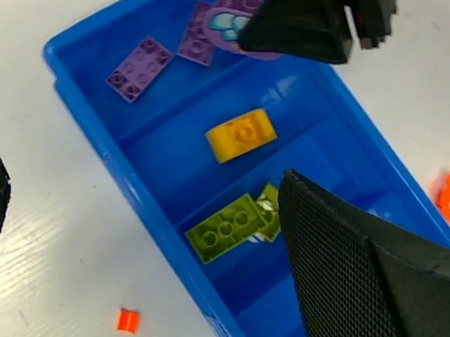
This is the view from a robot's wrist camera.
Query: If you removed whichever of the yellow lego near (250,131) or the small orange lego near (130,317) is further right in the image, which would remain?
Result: the small orange lego
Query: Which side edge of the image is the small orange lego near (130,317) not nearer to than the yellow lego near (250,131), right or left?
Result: right
